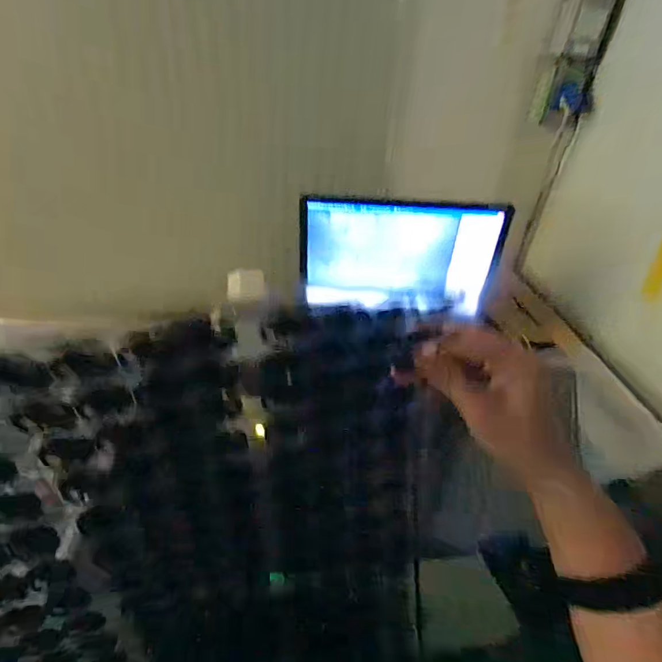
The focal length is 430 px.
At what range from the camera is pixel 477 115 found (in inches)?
53.52

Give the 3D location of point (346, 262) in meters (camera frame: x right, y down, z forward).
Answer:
(0.032, -0.161, 1.045)

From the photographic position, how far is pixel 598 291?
4.265 feet

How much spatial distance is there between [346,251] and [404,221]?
0.479 ft

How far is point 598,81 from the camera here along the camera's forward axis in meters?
1.219

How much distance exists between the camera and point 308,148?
1274mm

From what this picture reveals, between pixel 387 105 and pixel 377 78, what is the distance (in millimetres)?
79

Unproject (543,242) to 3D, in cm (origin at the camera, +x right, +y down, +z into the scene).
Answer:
(67.2, -28.2, 146.2)

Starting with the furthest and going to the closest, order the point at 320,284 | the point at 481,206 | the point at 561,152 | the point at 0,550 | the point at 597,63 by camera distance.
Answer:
the point at 561,152
the point at 597,63
the point at 320,284
the point at 481,206
the point at 0,550

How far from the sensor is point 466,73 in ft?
4.353

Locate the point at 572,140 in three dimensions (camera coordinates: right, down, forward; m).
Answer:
(0.679, -0.538, 1.316)

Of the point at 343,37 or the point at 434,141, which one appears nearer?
the point at 343,37

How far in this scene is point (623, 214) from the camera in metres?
1.200

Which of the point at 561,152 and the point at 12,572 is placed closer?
the point at 12,572

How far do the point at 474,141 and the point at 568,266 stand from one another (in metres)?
0.477

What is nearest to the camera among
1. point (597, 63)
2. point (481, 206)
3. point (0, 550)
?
point (0, 550)

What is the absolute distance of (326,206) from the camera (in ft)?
3.229

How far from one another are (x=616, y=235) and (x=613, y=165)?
17.9 centimetres

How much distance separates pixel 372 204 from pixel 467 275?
0.285 meters

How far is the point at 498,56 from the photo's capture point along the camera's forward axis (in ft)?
4.177

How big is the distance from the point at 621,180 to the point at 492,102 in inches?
16.29

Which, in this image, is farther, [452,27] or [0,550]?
[452,27]

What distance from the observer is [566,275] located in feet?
4.617
